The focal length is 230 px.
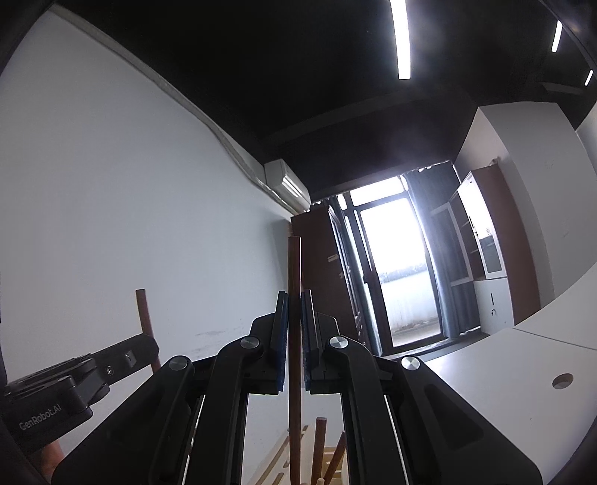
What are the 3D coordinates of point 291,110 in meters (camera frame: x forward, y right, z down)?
(1.954, -0.061, -1.309)

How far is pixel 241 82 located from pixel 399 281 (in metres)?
2.920

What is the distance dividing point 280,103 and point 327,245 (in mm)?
1422

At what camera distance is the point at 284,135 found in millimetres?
2258

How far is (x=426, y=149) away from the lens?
8.078ft

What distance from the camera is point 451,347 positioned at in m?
2.095

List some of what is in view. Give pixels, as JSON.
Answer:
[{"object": "reddish-brown chopstick", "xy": [294, 269]}]

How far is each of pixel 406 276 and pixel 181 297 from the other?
110.14 inches

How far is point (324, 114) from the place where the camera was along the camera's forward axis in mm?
2062

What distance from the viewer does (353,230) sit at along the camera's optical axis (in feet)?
10.492

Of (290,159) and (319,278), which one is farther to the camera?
(290,159)

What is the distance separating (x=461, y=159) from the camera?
223.0cm

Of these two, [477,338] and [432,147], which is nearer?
[477,338]

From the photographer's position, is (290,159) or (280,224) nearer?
(280,224)

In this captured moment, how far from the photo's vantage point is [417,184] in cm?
272.5

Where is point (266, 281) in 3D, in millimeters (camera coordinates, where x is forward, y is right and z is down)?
(1537, -213, 246)

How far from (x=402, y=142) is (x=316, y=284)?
1978 mm

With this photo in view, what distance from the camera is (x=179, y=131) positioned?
1010 mm
